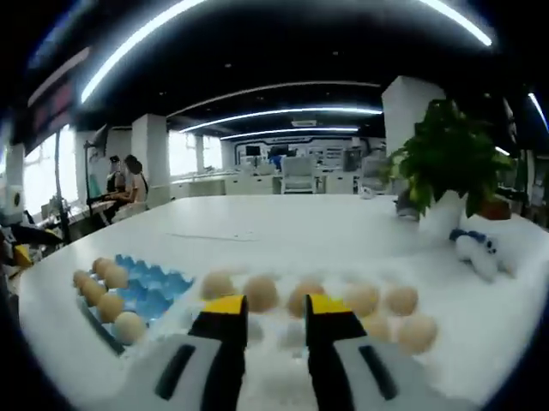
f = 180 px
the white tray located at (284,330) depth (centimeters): 13.6
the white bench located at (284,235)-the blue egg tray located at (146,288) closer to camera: blue egg tray
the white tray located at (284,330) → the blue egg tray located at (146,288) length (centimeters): 19.4
